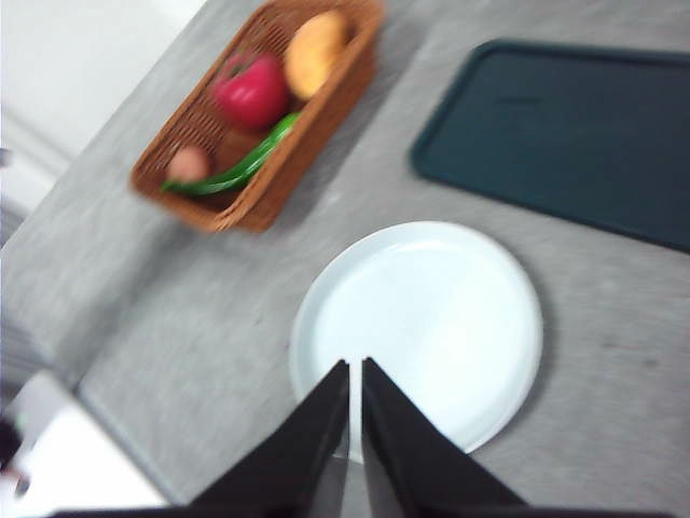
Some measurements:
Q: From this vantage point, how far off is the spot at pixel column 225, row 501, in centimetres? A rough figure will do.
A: 7 centimetres.
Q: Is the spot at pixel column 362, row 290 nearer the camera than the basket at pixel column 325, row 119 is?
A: Yep.
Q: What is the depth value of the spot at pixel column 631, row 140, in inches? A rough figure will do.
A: 14 inches.
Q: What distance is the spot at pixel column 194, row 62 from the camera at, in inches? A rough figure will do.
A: 29 inches.
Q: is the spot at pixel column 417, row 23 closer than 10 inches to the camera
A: Nope.
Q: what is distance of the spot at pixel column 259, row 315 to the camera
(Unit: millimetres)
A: 442 millimetres.
